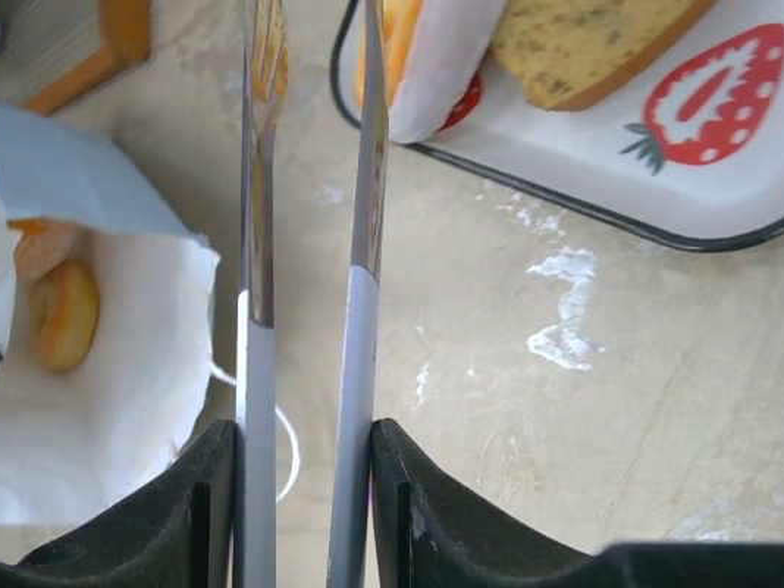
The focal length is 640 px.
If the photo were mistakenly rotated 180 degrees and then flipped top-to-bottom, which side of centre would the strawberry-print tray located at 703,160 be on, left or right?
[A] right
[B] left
[B] left
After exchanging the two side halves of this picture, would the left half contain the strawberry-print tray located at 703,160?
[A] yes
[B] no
[A] yes
